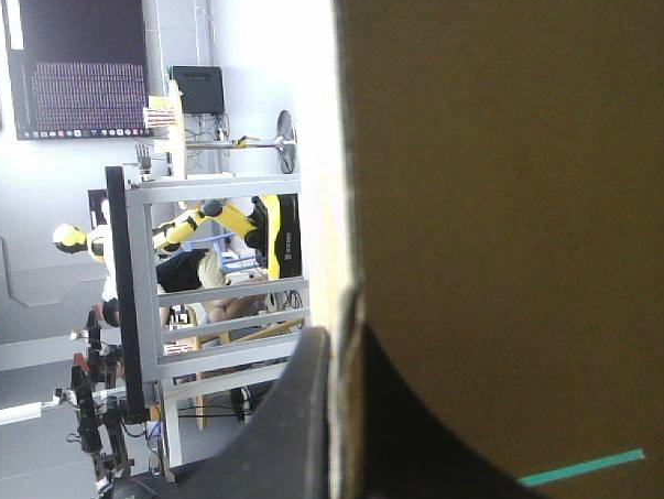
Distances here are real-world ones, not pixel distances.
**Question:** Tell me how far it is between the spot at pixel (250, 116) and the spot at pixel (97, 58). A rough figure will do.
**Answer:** 0.9 m

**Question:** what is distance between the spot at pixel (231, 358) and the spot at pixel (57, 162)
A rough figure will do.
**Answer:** 2.4 m

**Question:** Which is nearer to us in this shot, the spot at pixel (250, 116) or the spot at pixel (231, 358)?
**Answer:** the spot at pixel (231, 358)

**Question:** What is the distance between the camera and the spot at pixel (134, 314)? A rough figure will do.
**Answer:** 1.1 m

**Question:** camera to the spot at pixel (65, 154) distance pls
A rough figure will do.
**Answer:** 3.1 m

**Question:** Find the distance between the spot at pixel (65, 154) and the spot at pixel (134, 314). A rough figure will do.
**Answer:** 2.3 m

